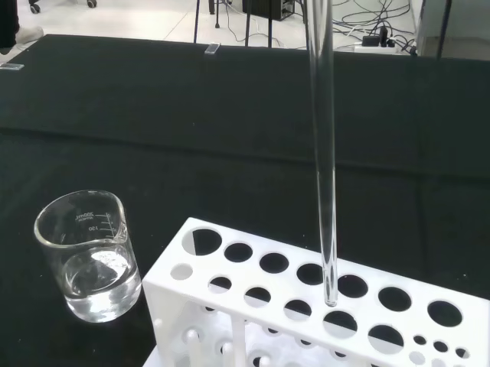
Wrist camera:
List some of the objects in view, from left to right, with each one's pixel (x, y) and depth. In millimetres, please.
1. glass beaker: [83, 235], 427 mm
2. white test tube rack: [217, 295], 320 mm

